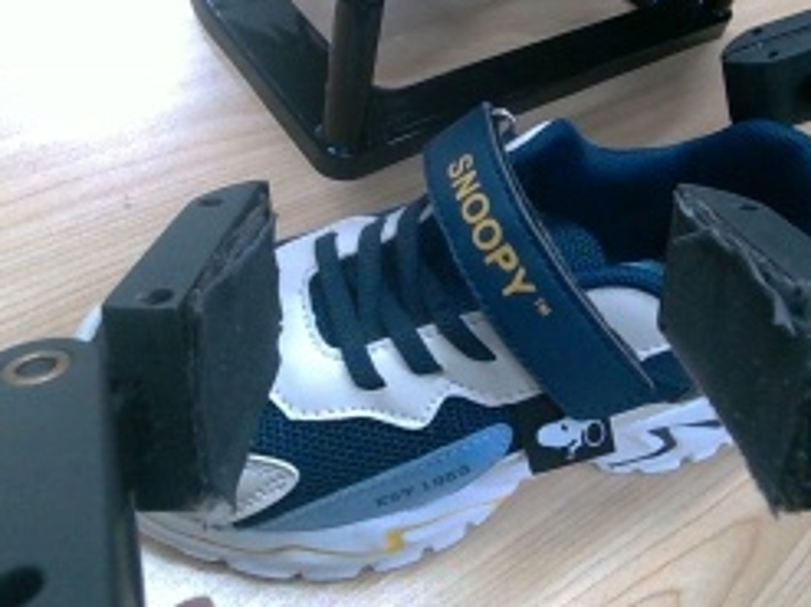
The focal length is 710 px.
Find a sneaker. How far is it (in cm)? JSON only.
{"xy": [481, 369], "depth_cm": 17.0}
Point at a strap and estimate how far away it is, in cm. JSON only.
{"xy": [572, 352], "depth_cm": 15.9}
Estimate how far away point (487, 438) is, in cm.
17.3
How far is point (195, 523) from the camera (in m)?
0.180
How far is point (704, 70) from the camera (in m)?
0.381
